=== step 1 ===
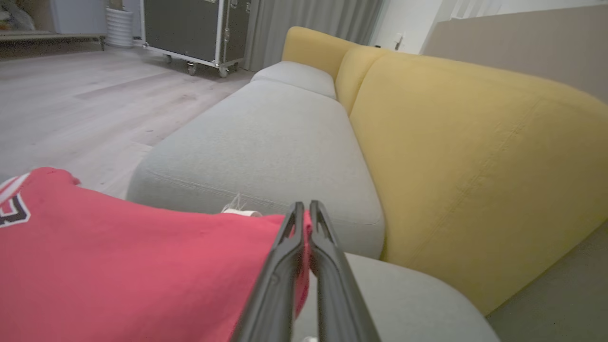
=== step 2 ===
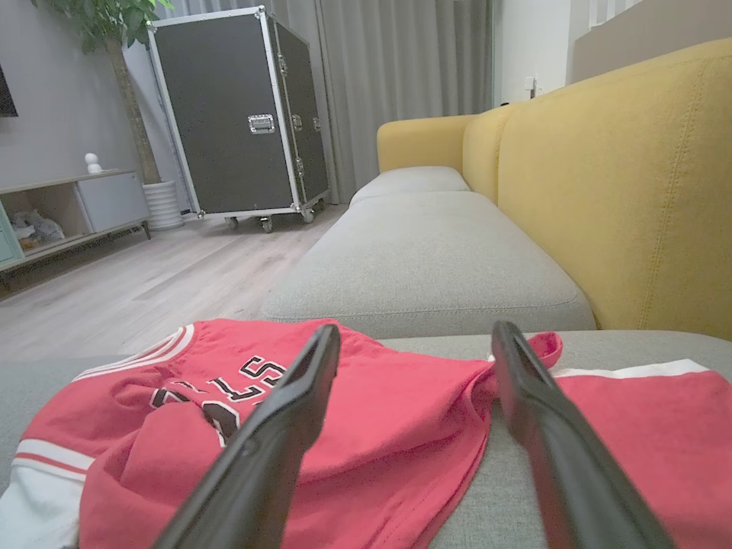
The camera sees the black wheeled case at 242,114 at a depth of 2.465 m.
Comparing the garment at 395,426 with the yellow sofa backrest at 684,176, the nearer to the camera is the garment.
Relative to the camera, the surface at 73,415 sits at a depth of 0.276 m.
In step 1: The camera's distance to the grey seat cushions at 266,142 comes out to 0.593 m.
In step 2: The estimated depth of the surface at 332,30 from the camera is 3.229 m.
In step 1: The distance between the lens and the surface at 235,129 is 0.614 m.
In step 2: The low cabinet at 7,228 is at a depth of 1.962 m.
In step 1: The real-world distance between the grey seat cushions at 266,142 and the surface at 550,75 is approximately 0.773 m.
